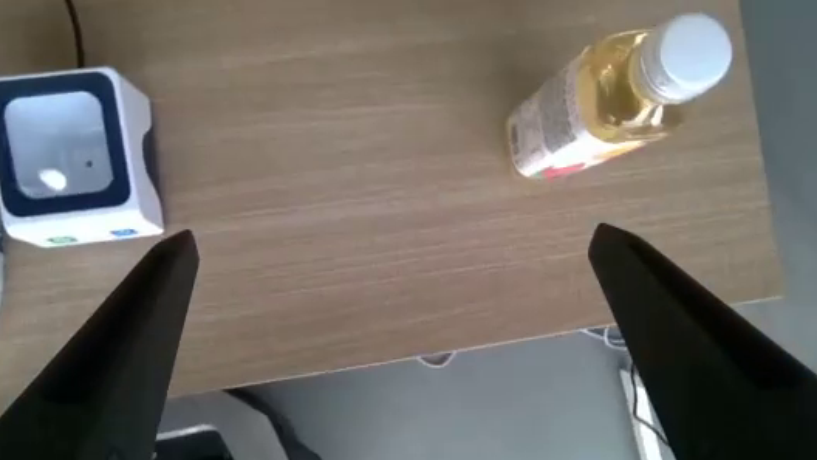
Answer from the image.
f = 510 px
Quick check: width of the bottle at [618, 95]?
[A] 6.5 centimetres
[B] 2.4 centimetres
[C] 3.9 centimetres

A

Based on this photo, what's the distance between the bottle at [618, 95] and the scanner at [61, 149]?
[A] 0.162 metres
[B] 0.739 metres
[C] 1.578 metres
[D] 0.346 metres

D

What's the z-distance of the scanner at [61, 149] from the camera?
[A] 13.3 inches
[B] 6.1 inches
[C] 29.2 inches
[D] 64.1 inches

A

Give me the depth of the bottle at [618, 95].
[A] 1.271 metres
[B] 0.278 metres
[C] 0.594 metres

B

